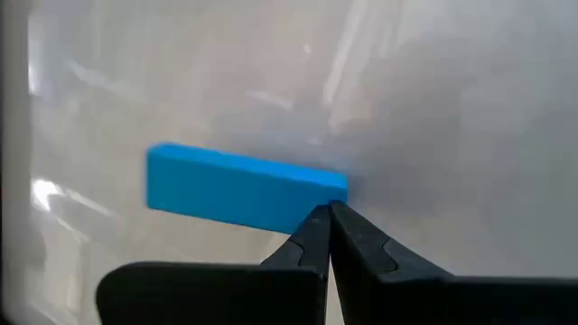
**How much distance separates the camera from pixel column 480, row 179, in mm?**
98 mm

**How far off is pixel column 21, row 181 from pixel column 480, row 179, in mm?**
235 mm

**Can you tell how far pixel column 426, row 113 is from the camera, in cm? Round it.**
10 cm

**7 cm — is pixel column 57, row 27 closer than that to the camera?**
no

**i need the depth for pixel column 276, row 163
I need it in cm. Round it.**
11 cm

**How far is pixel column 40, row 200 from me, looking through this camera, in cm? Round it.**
17 cm

